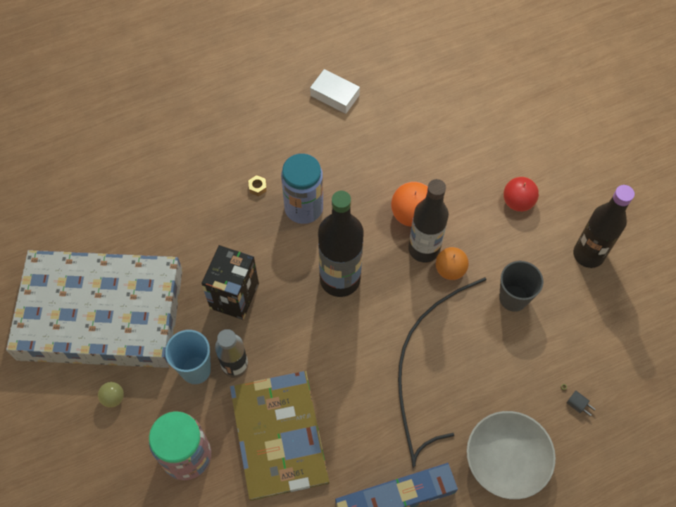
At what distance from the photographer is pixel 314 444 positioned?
1519mm

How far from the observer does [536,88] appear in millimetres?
1853

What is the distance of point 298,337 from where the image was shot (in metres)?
1.62

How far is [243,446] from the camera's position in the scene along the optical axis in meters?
1.52

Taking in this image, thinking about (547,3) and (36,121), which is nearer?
(36,121)

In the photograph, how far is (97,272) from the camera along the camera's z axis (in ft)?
5.28

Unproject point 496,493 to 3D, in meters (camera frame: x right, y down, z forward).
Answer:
(0.256, 0.388, 1.465)

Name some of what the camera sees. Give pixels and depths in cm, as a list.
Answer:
- bottle [603,229]: 155.1 cm

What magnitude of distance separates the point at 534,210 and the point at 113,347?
0.82 metres

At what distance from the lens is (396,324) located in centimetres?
162.9

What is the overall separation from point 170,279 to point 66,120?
449mm

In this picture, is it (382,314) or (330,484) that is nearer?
(330,484)

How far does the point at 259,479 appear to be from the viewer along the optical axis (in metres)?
1.49

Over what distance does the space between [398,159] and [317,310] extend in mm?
355

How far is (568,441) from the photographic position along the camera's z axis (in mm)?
1540

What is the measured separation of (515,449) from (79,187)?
94.6 centimetres

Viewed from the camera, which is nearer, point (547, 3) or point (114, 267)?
point (114, 267)

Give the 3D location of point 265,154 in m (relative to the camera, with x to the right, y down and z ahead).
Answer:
(-0.142, -0.195, 1.782)
